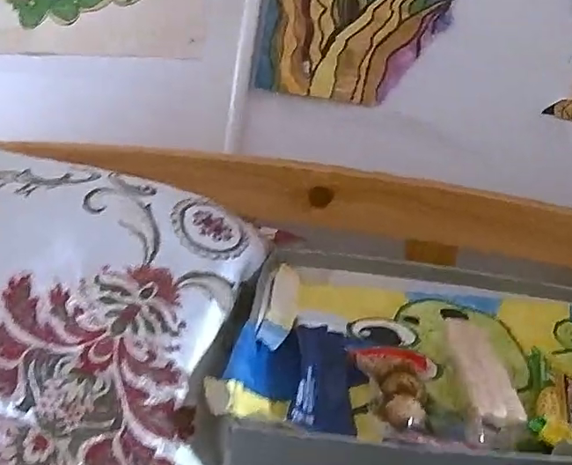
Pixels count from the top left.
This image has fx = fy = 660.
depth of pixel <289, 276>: 56.1 cm
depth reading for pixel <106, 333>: 39.2 cm
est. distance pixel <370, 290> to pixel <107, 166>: 26.8 cm
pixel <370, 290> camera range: 56.6 cm
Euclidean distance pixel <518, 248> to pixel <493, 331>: 9.5 cm
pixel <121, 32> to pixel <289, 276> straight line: 31.4 cm
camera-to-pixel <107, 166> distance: 59.7 cm
